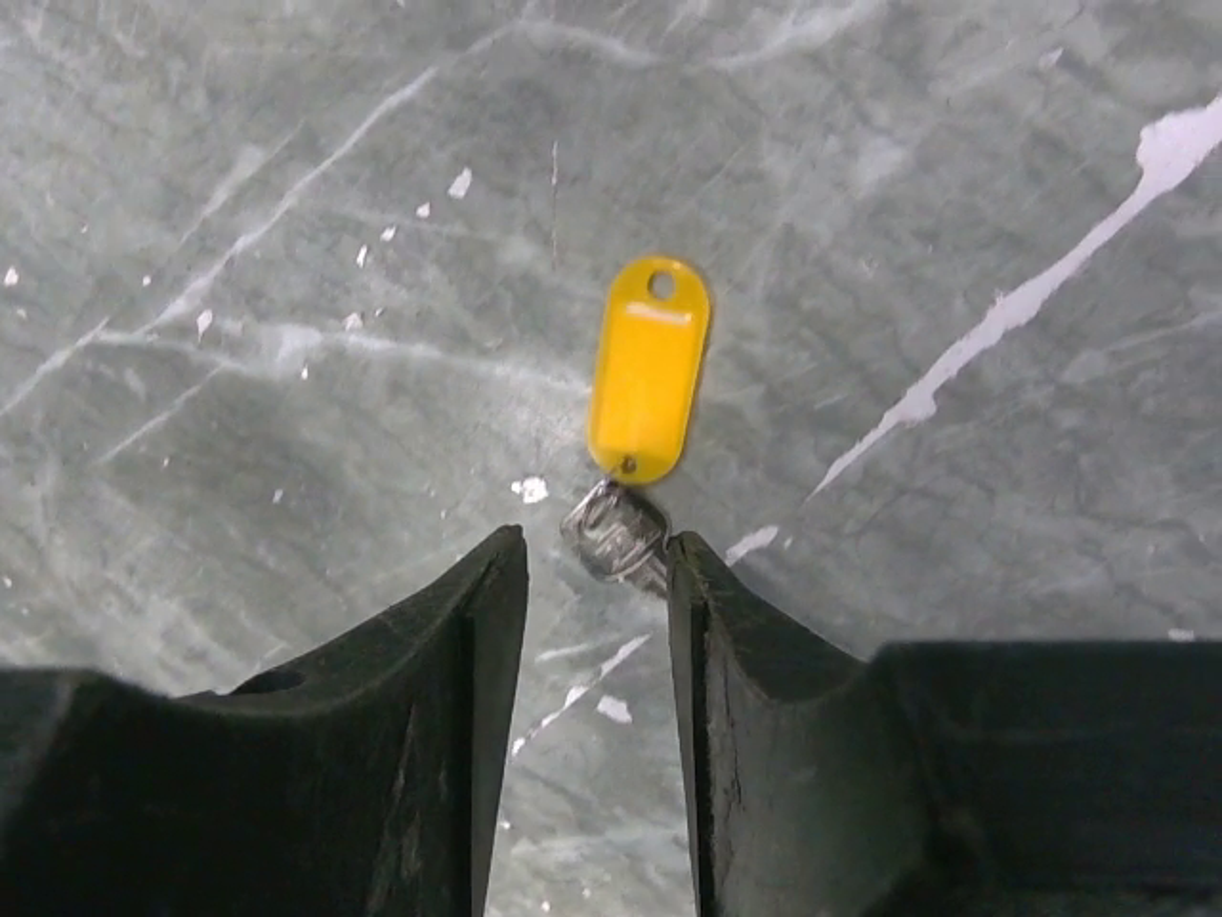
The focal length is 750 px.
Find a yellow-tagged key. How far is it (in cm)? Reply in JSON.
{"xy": [655, 319], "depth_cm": 15.7}
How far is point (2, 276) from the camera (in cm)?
21.0
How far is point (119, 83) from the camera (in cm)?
18.3
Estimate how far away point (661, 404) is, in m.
0.161
